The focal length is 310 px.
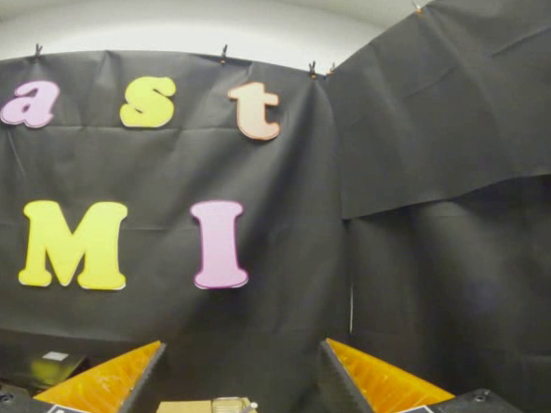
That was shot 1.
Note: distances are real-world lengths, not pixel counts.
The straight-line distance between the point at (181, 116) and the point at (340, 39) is 61.9 inches.
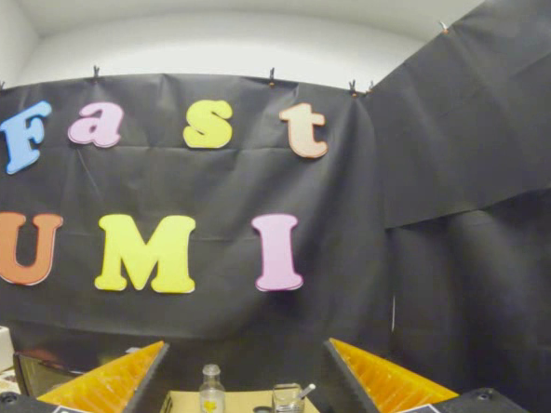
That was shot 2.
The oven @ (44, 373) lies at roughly 17.5 inches from the camera.
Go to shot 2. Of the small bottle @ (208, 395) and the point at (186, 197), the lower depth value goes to the small bottle @ (208, 395).
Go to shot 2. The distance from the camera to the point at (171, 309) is 35.5 inches.
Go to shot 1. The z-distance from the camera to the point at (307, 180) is 42.1 inches.
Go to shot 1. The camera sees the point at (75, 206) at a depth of 30.7 inches.
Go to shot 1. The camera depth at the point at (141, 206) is 33.9 inches.
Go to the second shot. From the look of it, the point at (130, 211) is 38.5 inches from the camera.
